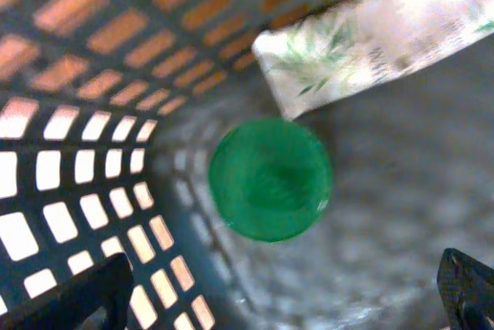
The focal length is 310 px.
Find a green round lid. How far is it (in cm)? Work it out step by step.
Position in the image: (270, 180)
Endpoints: (259, 121), (282, 239)
Size in the image = sqrt((282 - 259)**2 + (239 - 121)**2) = 120 px
True size ~ 6.2 cm
Depth = focal length * true size / size in the image = 310 * 6.2 / 120 = 16.0 cm
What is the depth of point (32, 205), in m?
0.16
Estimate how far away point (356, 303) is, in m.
0.24
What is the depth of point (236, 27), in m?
0.17
